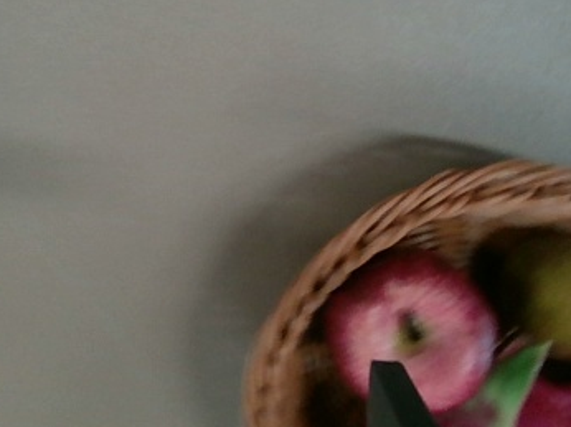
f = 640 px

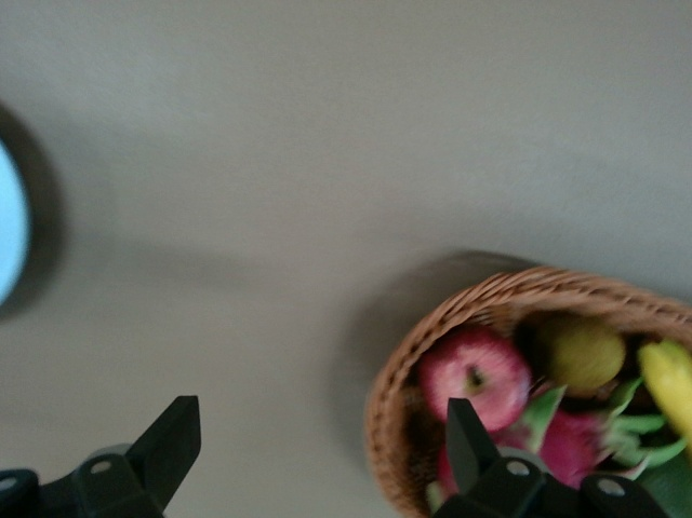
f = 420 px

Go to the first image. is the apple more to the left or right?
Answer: Right
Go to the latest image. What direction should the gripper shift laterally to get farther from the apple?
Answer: Left
